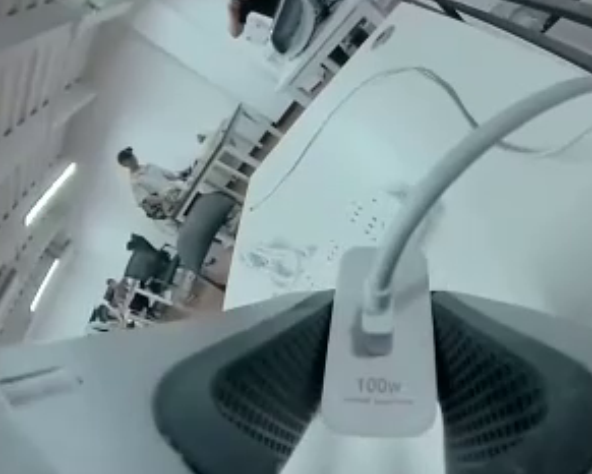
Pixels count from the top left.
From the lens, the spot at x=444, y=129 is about 0.25 m away.
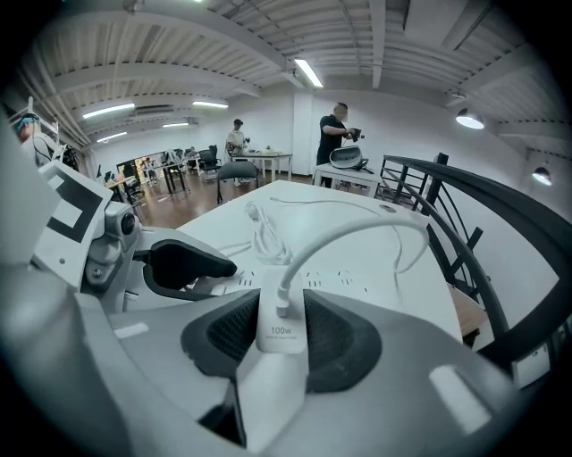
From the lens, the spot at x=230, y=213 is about 0.36 m away.
